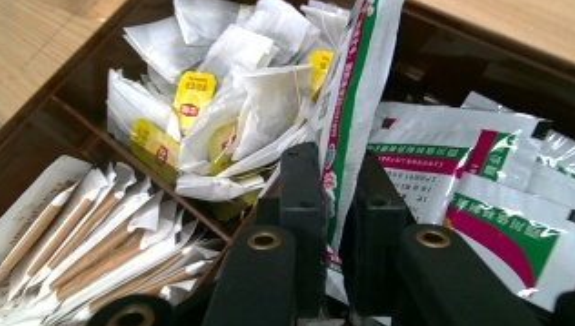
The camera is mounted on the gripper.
Operator: what's the real distance the spot at pixel (393,115) to the spot at pixel (168,224)
Robot: 121 mm.
Operator: Given 200 mm, is the spot at pixel (430,257) nearer the camera than that?
Robot: Yes.
Operator: For my depth test, please say which of the spot at pixel (168,224) and the spot at pixel (150,24) is the farther object.
Robot: The spot at pixel (150,24).
Operator: Range to the spot at pixel (17,250)?
Robot: 190 mm.
Operator: Distance from camera: which is greater, the spot at pixel (393,115) or the spot at pixel (182,193)?
Robot: The spot at pixel (393,115).
